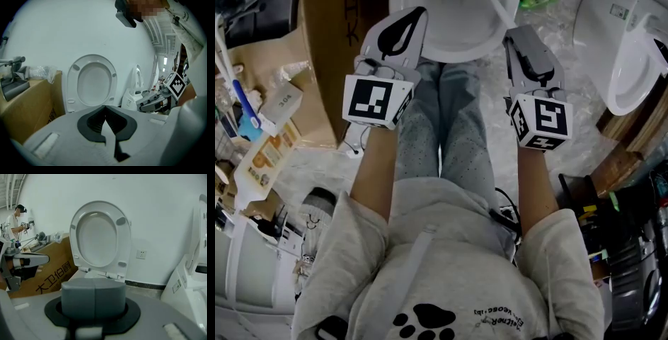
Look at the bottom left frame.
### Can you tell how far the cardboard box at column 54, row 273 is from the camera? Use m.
The camera is 0.368 meters from the cardboard box at column 54, row 273.

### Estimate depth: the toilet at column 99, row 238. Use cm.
Somewhere near 32.3 centimeters.

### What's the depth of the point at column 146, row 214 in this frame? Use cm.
Looks like 36.3 centimeters.

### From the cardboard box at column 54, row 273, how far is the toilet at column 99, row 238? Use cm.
Approximately 39.9 centimeters.

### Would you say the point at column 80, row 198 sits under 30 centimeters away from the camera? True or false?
False.

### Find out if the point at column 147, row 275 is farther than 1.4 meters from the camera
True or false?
False.

